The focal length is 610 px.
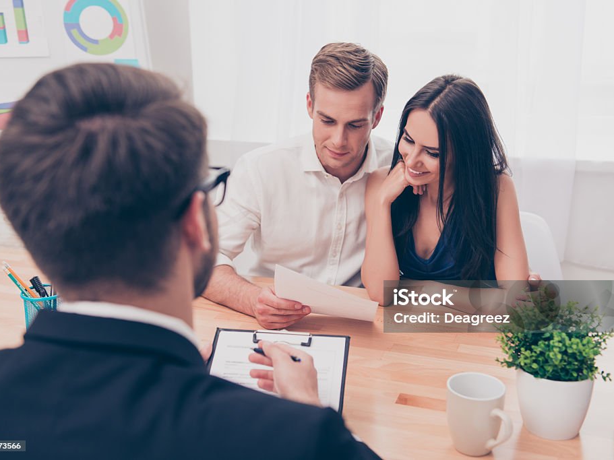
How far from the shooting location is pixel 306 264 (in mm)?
1925

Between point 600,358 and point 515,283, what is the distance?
38 cm

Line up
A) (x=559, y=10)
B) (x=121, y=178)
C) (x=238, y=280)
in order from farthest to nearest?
(x=559, y=10) > (x=238, y=280) > (x=121, y=178)

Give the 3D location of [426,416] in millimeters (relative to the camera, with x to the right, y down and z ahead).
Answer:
(202, 315, 1030)

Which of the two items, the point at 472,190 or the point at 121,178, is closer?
the point at 121,178

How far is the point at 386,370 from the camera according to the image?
1182 millimetres

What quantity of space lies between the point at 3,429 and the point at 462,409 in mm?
625

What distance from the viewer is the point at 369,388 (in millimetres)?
1122

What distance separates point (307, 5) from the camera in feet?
8.87

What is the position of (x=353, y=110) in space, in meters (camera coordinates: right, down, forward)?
(0.13, -0.33, 1.69)

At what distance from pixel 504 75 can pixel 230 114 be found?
4.34ft

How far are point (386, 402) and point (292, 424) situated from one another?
0.53 metres

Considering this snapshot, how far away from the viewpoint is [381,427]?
39.6 inches

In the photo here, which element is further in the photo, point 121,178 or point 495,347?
point 495,347

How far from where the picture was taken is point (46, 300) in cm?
126

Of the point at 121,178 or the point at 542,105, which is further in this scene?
the point at 542,105

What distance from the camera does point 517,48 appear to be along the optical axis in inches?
96.9

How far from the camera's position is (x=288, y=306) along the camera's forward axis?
4.38ft

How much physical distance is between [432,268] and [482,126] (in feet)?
1.39

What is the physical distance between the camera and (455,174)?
1.67 m

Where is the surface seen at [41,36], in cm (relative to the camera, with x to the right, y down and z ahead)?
(-113, -82, 262)

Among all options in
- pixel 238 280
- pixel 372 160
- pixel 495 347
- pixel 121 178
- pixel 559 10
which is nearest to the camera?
pixel 121 178

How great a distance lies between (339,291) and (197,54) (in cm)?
210
